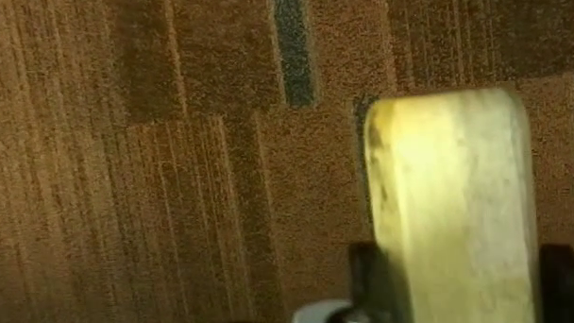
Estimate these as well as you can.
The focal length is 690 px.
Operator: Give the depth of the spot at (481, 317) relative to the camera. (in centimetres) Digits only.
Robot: 14.4
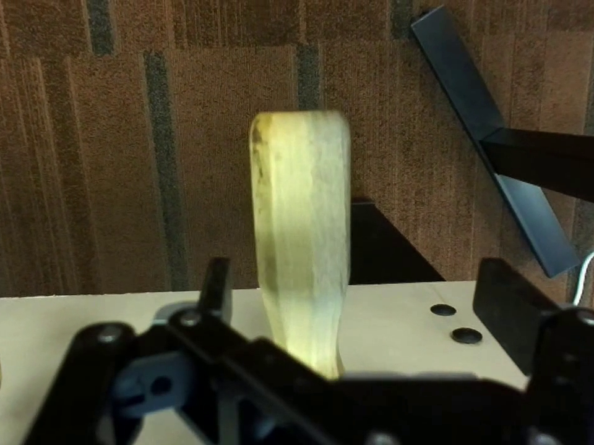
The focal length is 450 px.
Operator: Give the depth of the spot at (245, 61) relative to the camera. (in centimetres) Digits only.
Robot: 94.6
